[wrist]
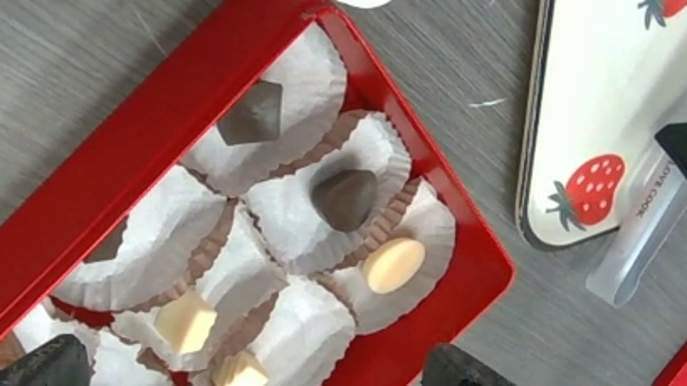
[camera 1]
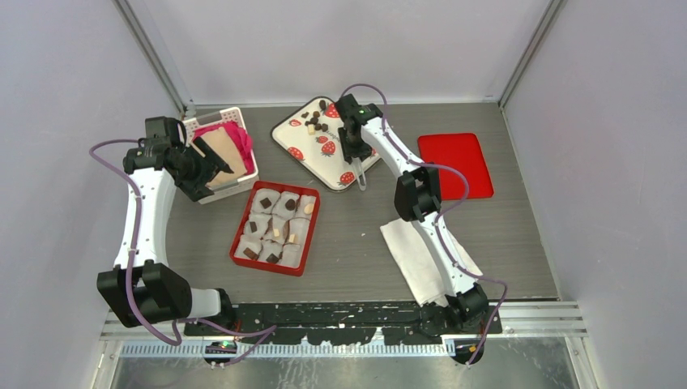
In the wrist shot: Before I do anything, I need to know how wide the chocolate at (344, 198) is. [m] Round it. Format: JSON {"result_m": 0.03}
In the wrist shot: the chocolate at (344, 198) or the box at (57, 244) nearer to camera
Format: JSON {"result": "box"}
